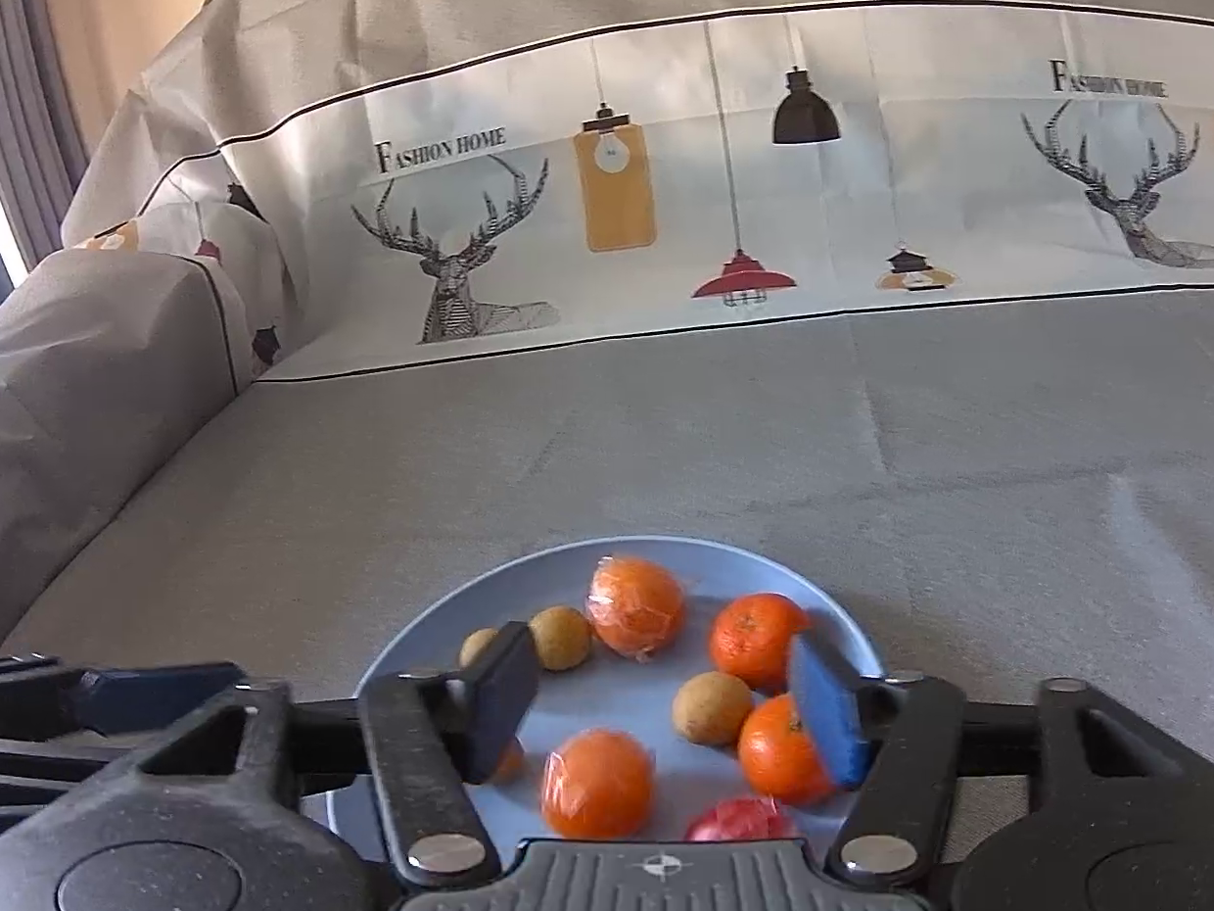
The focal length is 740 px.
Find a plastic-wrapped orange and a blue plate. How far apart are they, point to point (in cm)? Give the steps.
Plastic-wrapped orange: at (635, 600), depth: about 27.3 cm
Blue plate: at (620, 694), depth: about 27.4 cm
Offset across the image: about 3.7 cm
Depth offset = 27.4 - 27.3 = 0.1 cm
Total distance = sqrt(offset across the image^2 + depth offset^2) = sqrt(3.7^2 + 0.1^2) = 3.7 cm
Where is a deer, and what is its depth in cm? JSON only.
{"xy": [1131, 212], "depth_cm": 53.3}
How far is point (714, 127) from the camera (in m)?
0.564
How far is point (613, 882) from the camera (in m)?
0.055
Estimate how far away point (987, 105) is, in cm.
52.7
